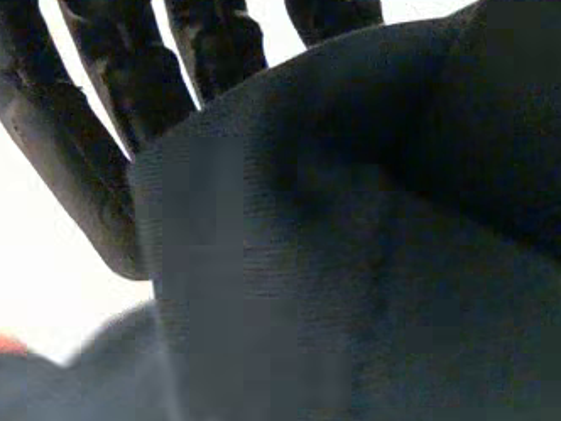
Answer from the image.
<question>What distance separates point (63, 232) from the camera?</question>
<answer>59.9 centimetres.</answer>
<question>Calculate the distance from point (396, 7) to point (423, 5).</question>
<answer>3.8 centimetres.</answer>
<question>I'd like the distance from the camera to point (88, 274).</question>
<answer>50.2 centimetres.</answer>
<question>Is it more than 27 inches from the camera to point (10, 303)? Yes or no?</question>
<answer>No.</answer>
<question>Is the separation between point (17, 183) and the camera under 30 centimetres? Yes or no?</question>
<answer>No.</answer>
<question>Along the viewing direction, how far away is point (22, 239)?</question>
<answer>62.9 centimetres.</answer>
